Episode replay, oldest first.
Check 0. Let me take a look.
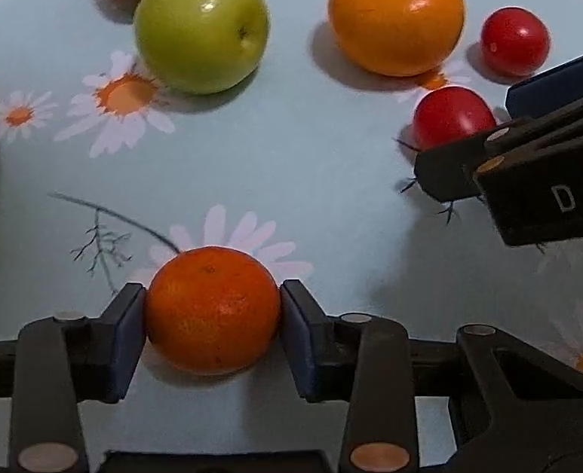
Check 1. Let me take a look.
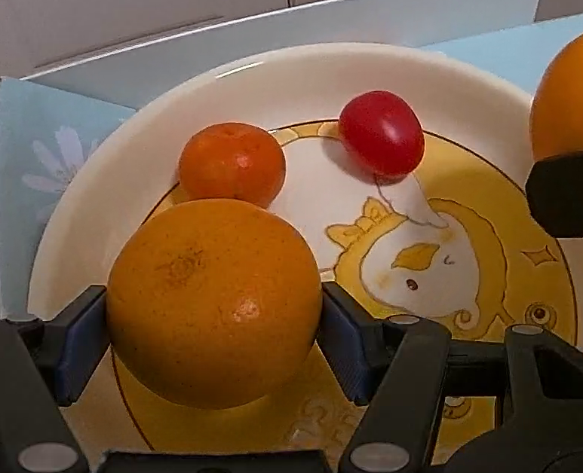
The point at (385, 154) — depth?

About 20.7cm

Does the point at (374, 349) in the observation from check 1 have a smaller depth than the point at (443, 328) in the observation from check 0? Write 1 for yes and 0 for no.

1

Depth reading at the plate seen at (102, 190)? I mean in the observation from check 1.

About 19.5cm

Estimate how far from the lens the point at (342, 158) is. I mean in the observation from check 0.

About 20.7cm

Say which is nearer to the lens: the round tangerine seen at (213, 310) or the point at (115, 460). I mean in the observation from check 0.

The point at (115, 460)

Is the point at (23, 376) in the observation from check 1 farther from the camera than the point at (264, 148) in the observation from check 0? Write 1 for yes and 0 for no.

0

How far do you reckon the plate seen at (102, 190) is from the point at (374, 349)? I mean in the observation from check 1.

About 12.6cm

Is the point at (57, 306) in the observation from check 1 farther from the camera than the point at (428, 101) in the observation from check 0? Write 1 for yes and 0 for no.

0

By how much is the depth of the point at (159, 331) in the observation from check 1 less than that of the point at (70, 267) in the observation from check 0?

5.9cm

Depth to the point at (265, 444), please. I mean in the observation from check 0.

About 15.1cm

